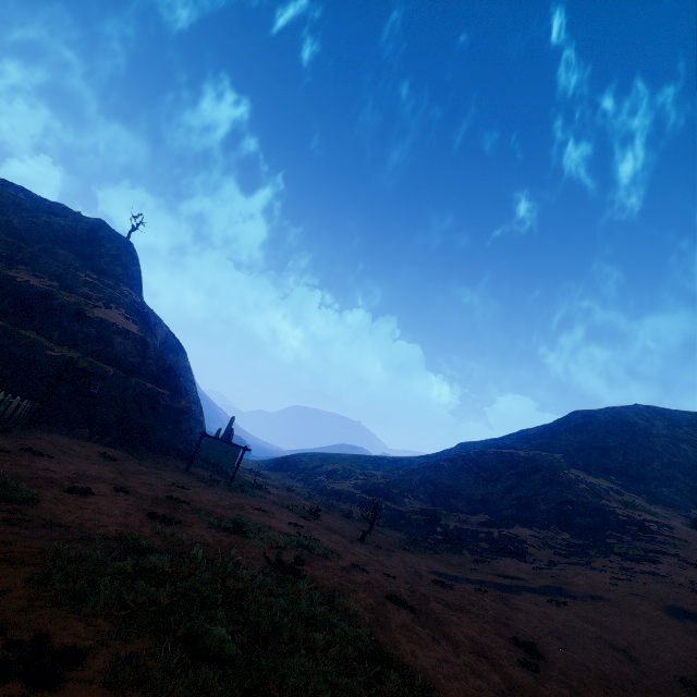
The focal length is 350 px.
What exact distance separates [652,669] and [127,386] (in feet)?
78.5

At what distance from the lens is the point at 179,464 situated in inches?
787

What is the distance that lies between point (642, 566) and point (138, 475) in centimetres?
2238

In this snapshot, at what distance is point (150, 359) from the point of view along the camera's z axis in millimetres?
24766

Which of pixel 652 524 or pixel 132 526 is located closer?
pixel 132 526

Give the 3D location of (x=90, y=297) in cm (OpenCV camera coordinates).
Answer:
(-2005, -394, 2712)

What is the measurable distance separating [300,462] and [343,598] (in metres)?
48.0

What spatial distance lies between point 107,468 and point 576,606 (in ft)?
54.8

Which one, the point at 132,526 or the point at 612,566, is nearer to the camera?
the point at 132,526

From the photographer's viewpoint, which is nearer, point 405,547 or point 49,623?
point 49,623

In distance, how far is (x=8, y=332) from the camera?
16266 mm

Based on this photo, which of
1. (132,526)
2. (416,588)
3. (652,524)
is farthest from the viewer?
(652,524)

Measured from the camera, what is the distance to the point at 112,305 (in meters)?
29.2

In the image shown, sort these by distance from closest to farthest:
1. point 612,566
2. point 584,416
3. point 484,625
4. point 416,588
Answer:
point 484,625 < point 416,588 < point 612,566 < point 584,416

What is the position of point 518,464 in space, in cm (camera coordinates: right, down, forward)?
(1582, 1076, 3234)

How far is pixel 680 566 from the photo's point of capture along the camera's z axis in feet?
53.1

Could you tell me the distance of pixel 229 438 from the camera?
1078 inches

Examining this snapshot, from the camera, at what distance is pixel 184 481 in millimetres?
15211

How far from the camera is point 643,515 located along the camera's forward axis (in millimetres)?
22703

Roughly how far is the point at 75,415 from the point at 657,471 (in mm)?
46915

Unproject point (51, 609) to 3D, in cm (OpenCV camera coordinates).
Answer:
(-308, 270, 361)

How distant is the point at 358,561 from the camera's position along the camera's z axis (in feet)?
36.8

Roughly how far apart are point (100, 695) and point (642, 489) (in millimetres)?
40910
